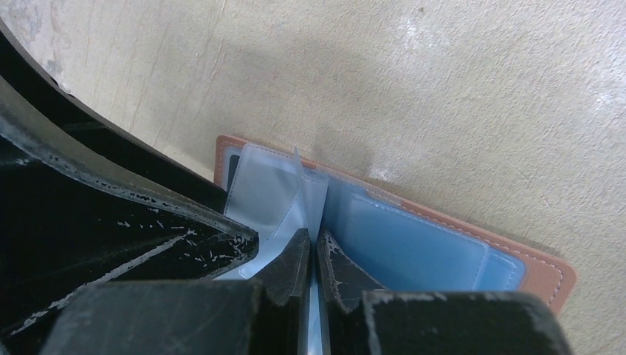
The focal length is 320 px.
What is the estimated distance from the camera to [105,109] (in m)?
0.224

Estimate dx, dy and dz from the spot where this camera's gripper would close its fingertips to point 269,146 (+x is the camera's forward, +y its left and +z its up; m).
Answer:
(0.010, 0.022, 0.044)

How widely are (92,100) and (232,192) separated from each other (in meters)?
0.158

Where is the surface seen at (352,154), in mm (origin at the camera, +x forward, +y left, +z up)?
(137, -14, 12)

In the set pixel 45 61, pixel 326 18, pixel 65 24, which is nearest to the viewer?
pixel 326 18

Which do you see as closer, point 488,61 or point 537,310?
point 537,310

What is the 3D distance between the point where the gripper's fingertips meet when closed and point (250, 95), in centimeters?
7.6

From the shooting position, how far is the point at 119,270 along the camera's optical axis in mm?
96

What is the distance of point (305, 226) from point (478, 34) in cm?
9.6

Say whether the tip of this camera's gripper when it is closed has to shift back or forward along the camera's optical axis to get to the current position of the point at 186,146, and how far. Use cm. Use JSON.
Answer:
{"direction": "forward", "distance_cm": 4.2}

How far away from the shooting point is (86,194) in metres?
0.082

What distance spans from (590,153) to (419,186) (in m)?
0.053

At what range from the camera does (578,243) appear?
0.340ft

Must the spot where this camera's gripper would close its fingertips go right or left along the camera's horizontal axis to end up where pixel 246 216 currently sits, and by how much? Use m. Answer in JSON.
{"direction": "left", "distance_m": 0.033}

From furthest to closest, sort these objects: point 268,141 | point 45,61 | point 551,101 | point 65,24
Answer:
point 45,61 > point 65,24 > point 268,141 > point 551,101

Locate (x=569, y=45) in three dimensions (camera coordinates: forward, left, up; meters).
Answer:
(0.094, -0.074, 0.040)

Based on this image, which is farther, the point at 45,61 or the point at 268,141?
the point at 45,61

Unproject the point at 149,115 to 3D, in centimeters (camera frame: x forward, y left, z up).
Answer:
(20.1, 10.7, 4.2)

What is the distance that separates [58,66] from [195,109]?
15.4cm

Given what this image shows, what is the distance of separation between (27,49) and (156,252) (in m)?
0.278

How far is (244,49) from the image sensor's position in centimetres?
15.3

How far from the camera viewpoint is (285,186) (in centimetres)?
14.3

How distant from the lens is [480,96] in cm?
10.8

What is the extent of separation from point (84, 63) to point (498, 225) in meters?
0.275

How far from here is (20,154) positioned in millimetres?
66

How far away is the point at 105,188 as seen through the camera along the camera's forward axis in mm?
80

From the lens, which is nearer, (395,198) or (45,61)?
(395,198)
